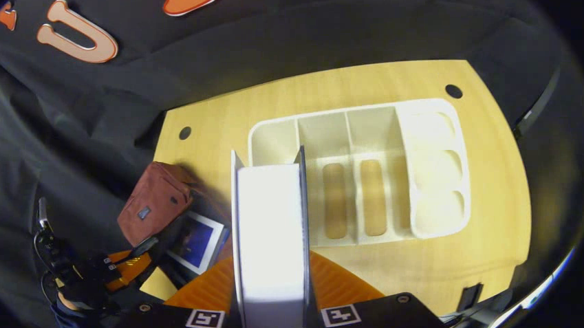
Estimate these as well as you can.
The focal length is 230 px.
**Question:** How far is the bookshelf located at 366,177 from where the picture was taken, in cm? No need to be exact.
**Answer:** It's about 46cm away.

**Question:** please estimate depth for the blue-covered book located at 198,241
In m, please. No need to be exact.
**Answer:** That's 0.48m.

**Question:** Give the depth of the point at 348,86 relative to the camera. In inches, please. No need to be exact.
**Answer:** 23in or so.

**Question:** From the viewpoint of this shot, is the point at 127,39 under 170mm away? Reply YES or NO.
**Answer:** NO.

